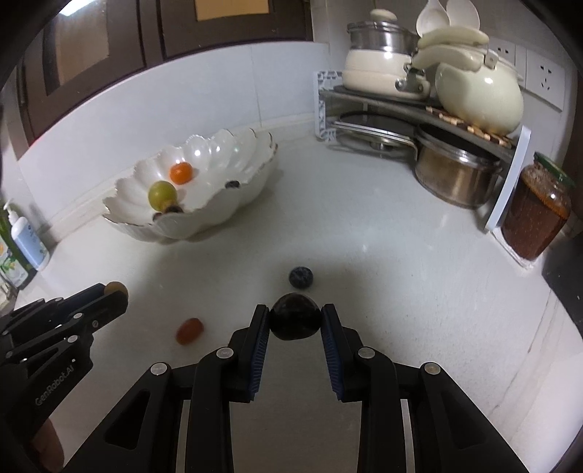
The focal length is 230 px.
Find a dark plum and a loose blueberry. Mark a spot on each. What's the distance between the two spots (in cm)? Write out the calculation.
Dark plum: at (294, 316), depth ≈ 11.2 cm
Loose blueberry: at (301, 277), depth ≈ 20.6 cm
Offset in the image plane ≈ 1.1 cm
Depth offset = 20.6 - 11.2 = 9.4 cm
Straight-line distance = √(offset in the image plane² + depth offset²) = √(1.1² + 9.4²) = 9.5 cm
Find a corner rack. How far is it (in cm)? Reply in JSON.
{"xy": [419, 108], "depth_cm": 25.9}
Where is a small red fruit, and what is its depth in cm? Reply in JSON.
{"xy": [189, 330], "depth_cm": 17.4}
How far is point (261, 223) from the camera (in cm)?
28.3
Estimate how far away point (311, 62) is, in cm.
37.5
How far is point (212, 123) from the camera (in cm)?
39.3
